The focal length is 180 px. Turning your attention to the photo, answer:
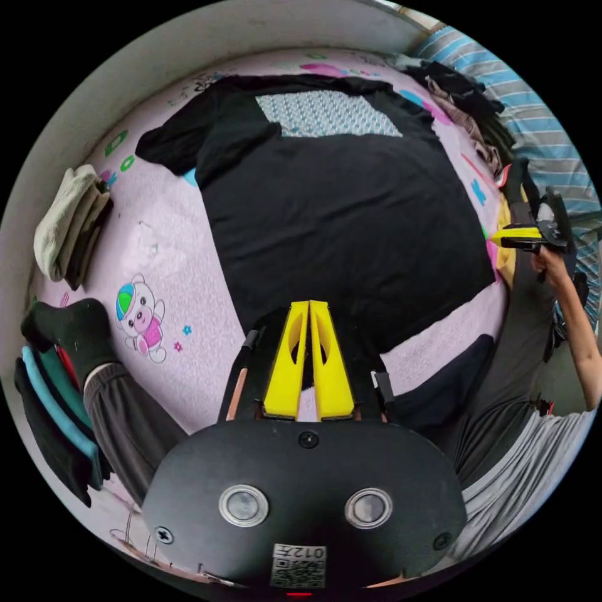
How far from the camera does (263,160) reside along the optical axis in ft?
0.961

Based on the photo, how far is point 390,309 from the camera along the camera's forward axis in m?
0.336

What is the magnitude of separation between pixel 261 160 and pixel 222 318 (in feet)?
1.100

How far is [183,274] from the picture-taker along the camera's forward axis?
285 millimetres

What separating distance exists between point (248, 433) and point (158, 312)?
365mm

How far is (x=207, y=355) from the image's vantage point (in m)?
0.301

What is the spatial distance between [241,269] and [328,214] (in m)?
0.195

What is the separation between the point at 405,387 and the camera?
347mm

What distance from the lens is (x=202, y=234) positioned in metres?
0.284

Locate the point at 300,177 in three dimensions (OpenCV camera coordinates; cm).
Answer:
(-1.0, -26.2, 30.3)

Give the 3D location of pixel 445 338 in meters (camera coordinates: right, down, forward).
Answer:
(0.353, 0.081, 0.356)

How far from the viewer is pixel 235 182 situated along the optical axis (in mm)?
288

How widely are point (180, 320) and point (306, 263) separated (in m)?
0.264

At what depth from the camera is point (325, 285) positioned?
318mm

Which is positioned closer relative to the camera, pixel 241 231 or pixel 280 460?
pixel 280 460

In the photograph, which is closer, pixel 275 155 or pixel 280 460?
pixel 280 460

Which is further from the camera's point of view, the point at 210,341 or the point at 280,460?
the point at 210,341

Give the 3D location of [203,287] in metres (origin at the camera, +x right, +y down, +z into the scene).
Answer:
(-0.187, -0.035, 0.292)

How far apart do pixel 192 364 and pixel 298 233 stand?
1.080 ft

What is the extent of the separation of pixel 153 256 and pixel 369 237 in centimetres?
44.7

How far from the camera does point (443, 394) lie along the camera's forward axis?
0.341m
